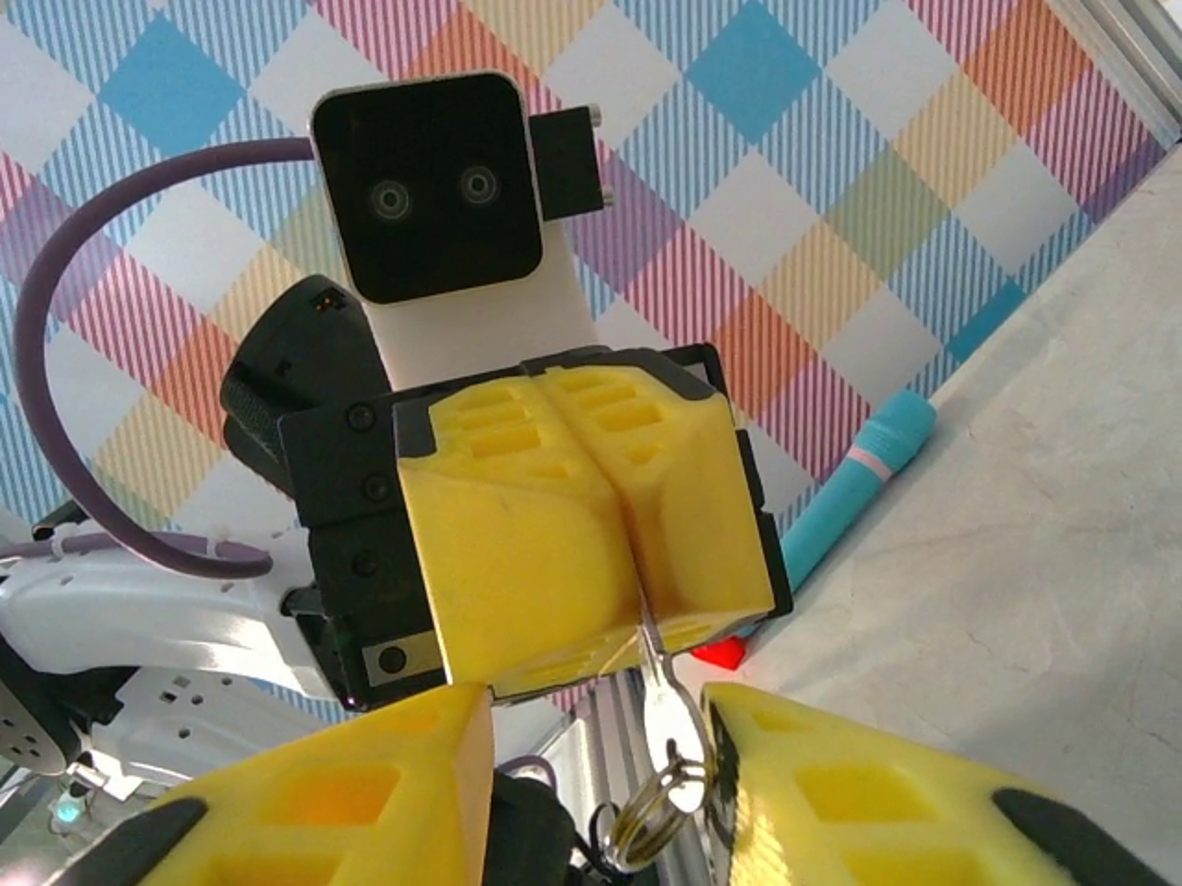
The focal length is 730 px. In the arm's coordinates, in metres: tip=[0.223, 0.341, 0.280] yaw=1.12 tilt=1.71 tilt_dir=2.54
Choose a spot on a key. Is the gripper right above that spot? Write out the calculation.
Key: at (660, 687)
Spot straight below the gripper: (594, 718)
Gap right in the picture ≈ 0.011 m
Gap up in the picture ≈ -0.004 m
Picture right, in the arm's axes = (cos(yaw), sin(yaw)) = (cos(1.12), sin(1.12)) = (0.436, 0.900)
Picture up, in the arm's axes = (-sin(yaw), cos(yaw)) = (-0.900, 0.436)
Move = gap right × picture right + gap up × picture up = 0.011 × (0.436, 0.900) + (-0.004) × (-0.900, 0.436) = (0.008, 0.008) m
New position = tip + move = (0.223, 0.341) + (0.008, 0.008) = (0.231, 0.349) m
Length of the move = √(0.008² + 0.008²) = 0.011 m
Lined up (within 0.02 m)? 0.011 < 0.02, so yes
